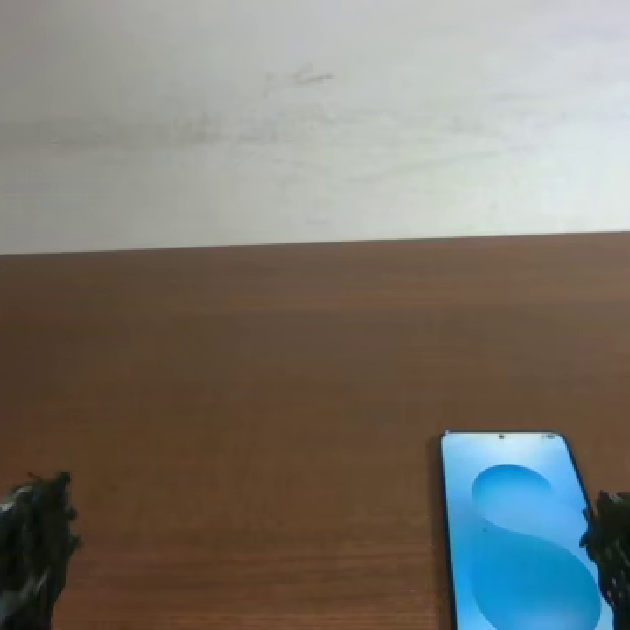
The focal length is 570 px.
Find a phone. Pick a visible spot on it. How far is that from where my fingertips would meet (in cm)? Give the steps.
Where the fingertips would meet: pixel (336, 517), depth ≈ 9.5 cm
Phone: pixel (522, 567), depth ≈ 26.6 cm
Ahead = object depth − fingertip depth = 26.6 − 9.5 = 17.1 cm
Right of the fingertips ≈ 8.6 cm
Down from the fingertips ≈ 8.5 cm
Distance = √(ahead² + right² + down²) = √(17.1² + 8.6² + 8.5²) = 20.9 cm
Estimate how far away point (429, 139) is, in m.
0.569
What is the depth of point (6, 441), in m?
0.371
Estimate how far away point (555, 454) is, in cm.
32.4
